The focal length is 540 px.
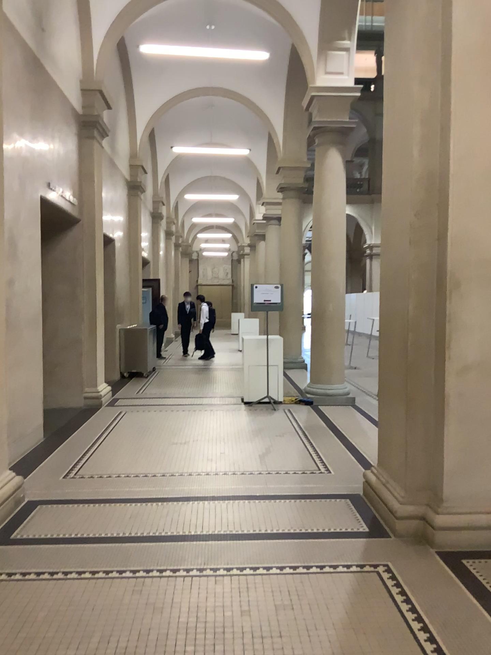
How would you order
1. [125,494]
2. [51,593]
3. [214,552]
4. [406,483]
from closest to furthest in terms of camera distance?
[51,593] → [214,552] → [406,483] → [125,494]

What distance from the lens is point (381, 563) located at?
321 cm

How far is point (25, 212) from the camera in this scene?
4309 mm

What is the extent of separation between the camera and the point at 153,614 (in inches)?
106

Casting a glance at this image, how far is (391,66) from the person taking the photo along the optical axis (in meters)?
3.71

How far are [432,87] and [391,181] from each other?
0.64 meters

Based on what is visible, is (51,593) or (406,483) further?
(406,483)

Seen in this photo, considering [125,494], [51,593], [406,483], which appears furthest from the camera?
[125,494]

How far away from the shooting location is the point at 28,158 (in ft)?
14.3

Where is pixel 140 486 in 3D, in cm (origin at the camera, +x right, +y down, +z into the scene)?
(-85, 136, 447)

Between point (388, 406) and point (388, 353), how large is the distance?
0.37m

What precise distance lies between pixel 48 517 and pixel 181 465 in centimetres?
135

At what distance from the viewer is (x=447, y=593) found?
290 centimetres

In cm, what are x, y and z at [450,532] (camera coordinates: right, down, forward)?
(130, 134, 343)

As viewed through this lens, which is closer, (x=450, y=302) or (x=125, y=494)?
(x=450, y=302)

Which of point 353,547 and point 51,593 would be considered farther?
point 353,547

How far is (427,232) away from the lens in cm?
357

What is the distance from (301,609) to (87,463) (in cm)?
282

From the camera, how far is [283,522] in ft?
12.6

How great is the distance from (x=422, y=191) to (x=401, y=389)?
1.33m

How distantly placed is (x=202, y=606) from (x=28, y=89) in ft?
13.1

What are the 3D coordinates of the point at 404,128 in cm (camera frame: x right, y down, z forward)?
(107, -129, 363)

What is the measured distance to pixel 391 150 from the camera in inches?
145
